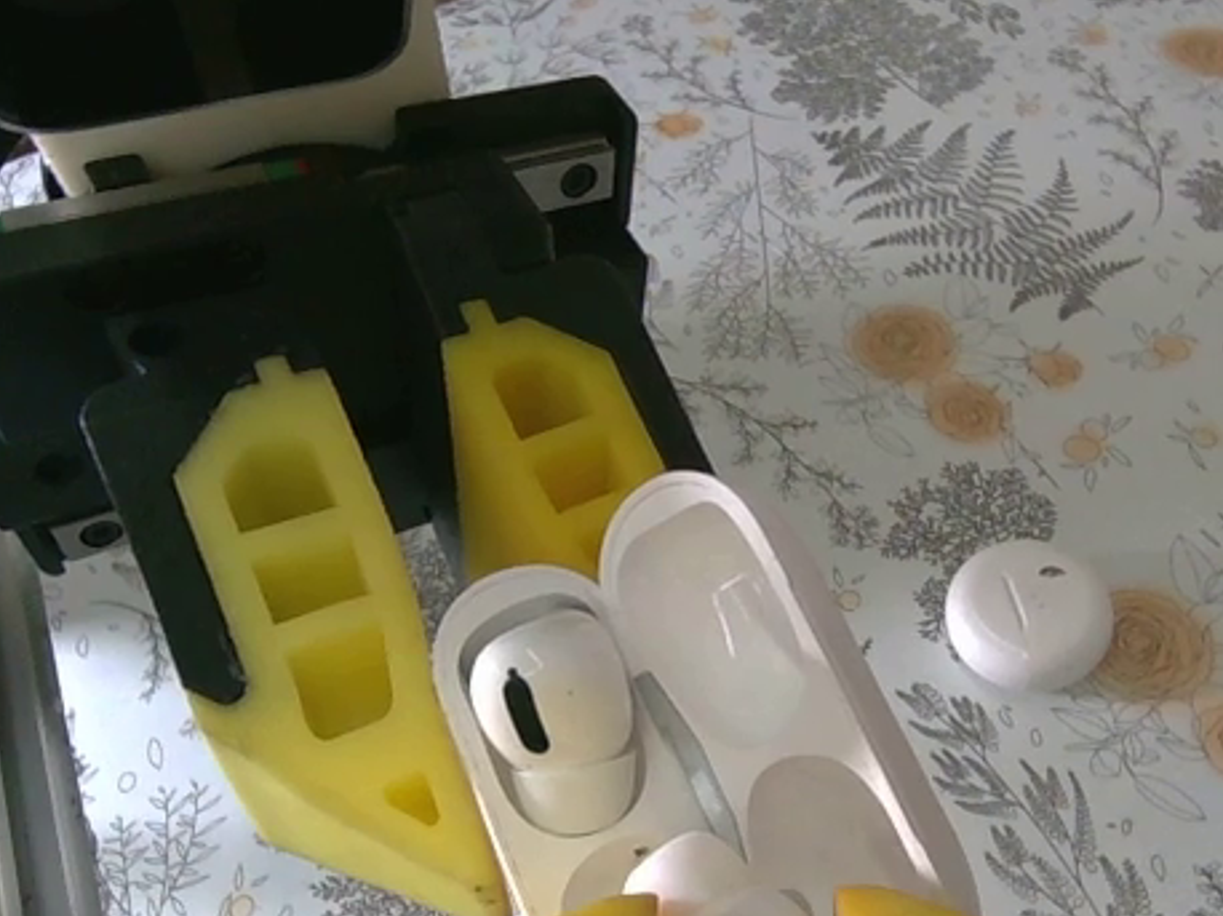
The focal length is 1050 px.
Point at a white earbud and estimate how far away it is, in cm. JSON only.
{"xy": [551, 687], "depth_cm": 9.9}
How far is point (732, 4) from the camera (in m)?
0.548
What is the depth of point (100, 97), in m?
0.102
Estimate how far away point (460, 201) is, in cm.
13.6
